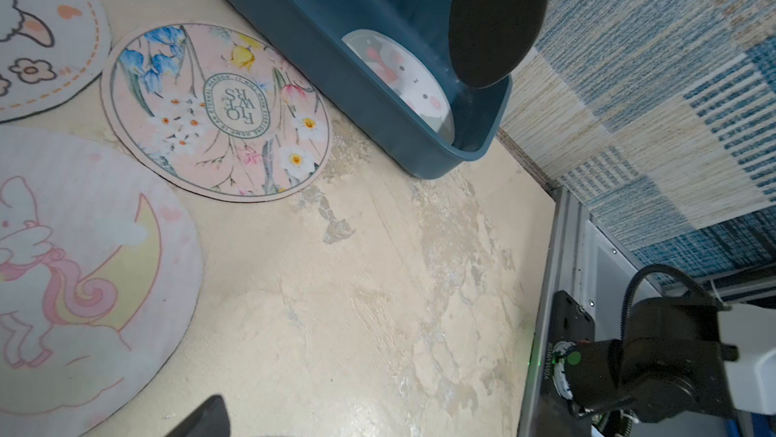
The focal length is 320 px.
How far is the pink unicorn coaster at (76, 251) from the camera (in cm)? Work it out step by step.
True span ≈ 16.7 cm
Opposite edges: (74, 137), (74, 436)
Apparent span = 436 − 137 = 299 px
Depth = focal length × true span ÷ apparent span = 320 × 16.7 ÷ 299 = 17.9 cm
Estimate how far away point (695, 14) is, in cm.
35.0
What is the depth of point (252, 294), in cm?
22.8
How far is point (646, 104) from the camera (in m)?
0.419
